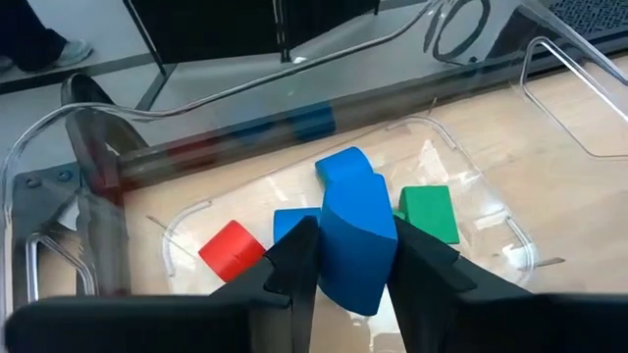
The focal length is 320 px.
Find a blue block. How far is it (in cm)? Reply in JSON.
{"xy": [358, 228], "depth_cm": 8.5}
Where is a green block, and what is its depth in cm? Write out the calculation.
Position in the image: (426, 206)
Opposite edges: (406, 216), (453, 214)
Size in pixels = √((453 - 406)² + (216 - 214)²) = 47 px
True size ≈ 3.1 cm
Depth = focal length · true size / size in pixels = 320 · 3.1 / 47 = 21.1 cm
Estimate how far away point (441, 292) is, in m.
0.062
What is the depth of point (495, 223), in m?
0.224
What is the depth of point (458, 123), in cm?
26.3
